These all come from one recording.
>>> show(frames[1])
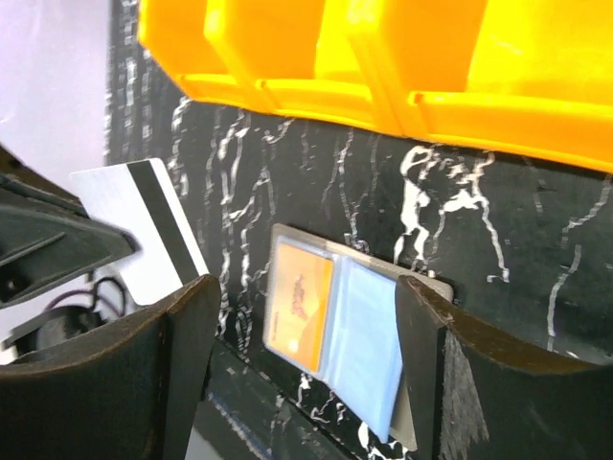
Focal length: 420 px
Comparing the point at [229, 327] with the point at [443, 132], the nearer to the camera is the point at [443, 132].
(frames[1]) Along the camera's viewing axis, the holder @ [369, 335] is 25.6 cm out.
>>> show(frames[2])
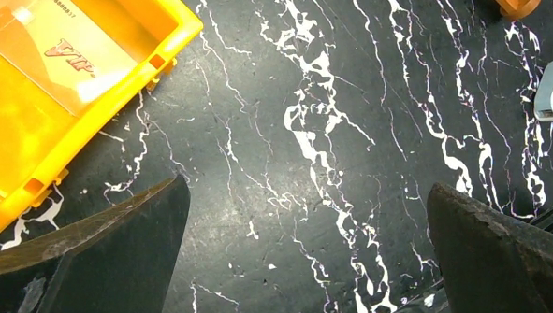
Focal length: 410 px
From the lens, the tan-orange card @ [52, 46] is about 27.5 cm away.
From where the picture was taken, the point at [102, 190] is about 29.3 cm away.
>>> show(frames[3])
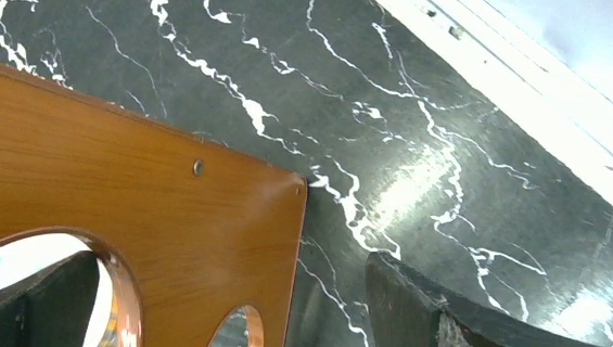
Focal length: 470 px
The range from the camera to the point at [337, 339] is 31.1 cm.
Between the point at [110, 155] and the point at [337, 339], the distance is 22.5 cm.
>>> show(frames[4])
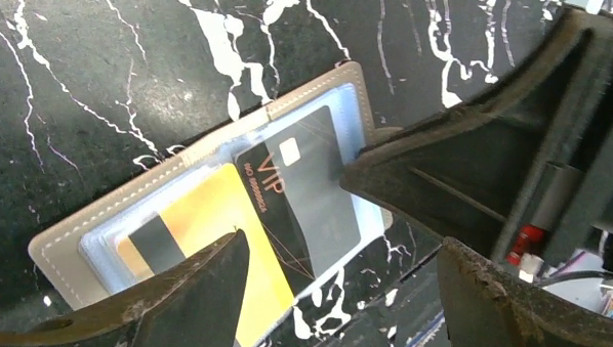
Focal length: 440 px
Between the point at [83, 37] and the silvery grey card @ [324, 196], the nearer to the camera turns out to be the point at [83, 37].
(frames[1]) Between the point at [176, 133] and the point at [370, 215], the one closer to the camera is the point at [370, 215].
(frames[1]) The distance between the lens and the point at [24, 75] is 59.4 cm.
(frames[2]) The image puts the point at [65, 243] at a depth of 9.1 cm.
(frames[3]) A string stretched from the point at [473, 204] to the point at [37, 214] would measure 25.3 cm.
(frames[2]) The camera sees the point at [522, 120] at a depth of 43.1 cm.
